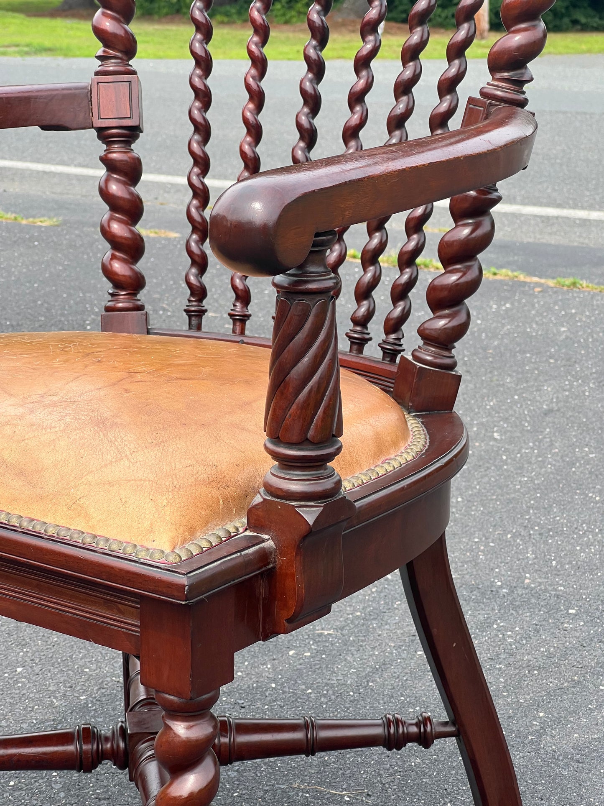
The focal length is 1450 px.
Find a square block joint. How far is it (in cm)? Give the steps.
Position in the image: (117, 101)
Endpoints: (104, 76), (129, 127)
Span in the image = √((129 − 104)² + (127 − 76)²) = 57 px
True span ≈ 6.9 cm
Depth = focal length × true span / span in the image = 1450 × 6.9 / 57 = 175.5 cm
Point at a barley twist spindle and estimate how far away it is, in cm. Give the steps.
Position in the image: (457, 276)
Endpoints: (432, 365), (481, 188)
Span in the image = √((481 − 432)² + (365 − 188)²) = 184 px
True span ≈ 19.3 cm
Depth = focal length × true span / span in the image = 1450 × 19.3 / 184 = 152.1 cm
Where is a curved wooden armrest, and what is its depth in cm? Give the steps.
Position in the image: (359, 188)
Endpoints: (209, 242), (536, 131)
Span in the image = √((536 − 209)² + (242 − 131)²) = 345 px
True span ≈ 28.1 cm
Depth = focal length × true span / span in the image = 1450 × 28.1 / 345 = 118.1 cm
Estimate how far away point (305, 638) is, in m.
2.35
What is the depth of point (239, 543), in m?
1.21
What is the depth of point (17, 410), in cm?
133.2
